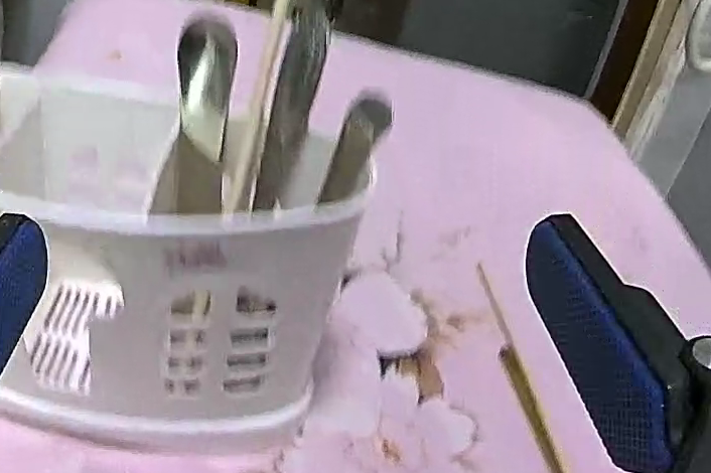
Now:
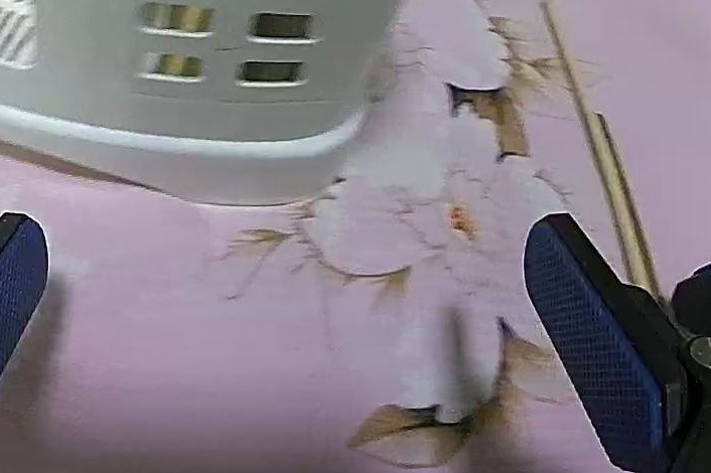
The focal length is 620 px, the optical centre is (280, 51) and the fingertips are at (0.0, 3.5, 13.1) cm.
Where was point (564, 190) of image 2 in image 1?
[475, 415]
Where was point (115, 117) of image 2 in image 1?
[144, 413]
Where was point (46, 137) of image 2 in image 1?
[98, 428]
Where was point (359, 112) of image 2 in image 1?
[308, 389]
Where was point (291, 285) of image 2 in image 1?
out of view
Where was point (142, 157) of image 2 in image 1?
[164, 436]
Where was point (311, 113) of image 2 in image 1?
[273, 401]
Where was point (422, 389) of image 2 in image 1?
out of view
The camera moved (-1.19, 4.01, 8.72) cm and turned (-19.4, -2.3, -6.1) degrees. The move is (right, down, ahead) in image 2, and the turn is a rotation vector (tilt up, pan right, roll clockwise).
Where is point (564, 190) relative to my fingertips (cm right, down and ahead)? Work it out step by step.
In image 1: (475, 415)
Lens distortion: significant, but it mostly cancels in the depth
With the camera's turn undone = (475, 415) rotated by (19.4, 2.3, 6.1) degrees = (451, 191)
Shift in x = 451 - 564 = -113 px
Pixels from centre = 451 - 280 = 171 px
Depth = (focal length × move right - pixels from centre × move ahead) / shift = (620 × (-1.19) - 171 × 8.72) / (-113) = (-737.8 - 1491.12) / (-113) = -2228.92 / (-113) = 19.7 cm
Right of the camera ≈ 10.0 cm
Down from the camera ≈ 4.9 cm
Offset = (right, down, depth) - fingertips = (10.0, 4.9, 19.7) - (0.0, 3.5, 13.1) = (10.0, 1.4, 6.6) cm
Would closing now pinch that exact spot? no
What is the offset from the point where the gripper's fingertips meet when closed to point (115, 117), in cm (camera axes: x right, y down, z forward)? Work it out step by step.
In image 1: (144, 413)
Lens distortion: too large to triangulate
Depth by eye ≈ 14.4 cm
Right of the camera = (x - centre x) × depth / focal length = (115 - 280) × 14.4 / 620 = -3.8 cm
Down from the camera = (y - centre y) × depth / focal length = (117 - 51) × 14.4 / 620 = 1.5 cm
Offset = (right, down, depth) - fingertips = (-3.8, 1.5, 14.4) - (0.0, 3.5, 13.1) = (-3.8, -2.0, 1.3) cm
Would closing now pinch that exact spot? no
